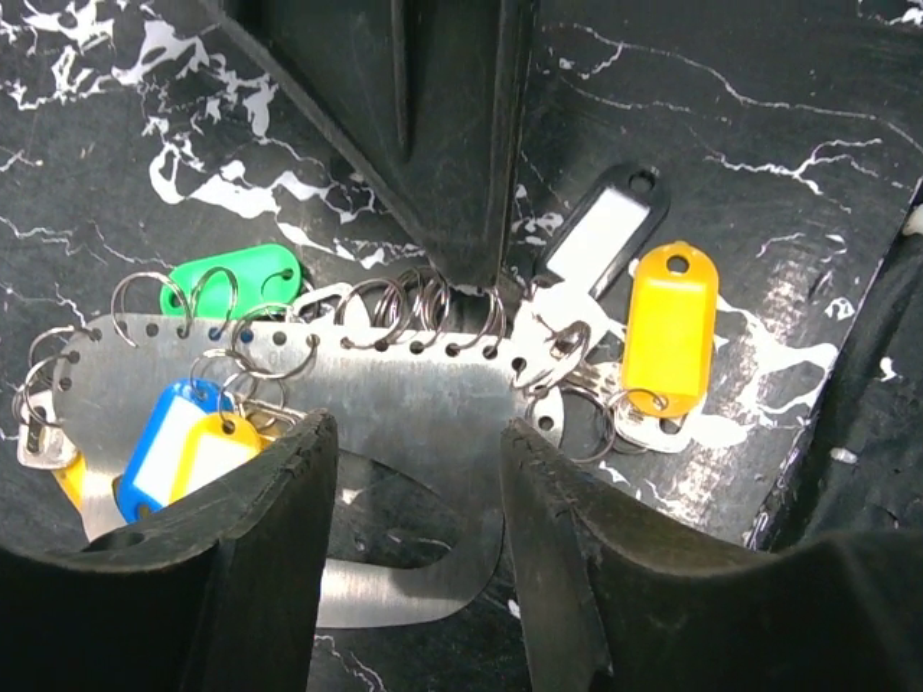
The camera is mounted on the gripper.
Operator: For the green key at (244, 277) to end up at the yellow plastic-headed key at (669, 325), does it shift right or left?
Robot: right
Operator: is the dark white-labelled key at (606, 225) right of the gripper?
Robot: yes
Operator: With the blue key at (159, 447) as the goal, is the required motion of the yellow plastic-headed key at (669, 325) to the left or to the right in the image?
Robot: left
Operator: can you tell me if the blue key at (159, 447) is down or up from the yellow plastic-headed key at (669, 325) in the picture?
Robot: down
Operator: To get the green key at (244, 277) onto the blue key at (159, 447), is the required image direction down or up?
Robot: down
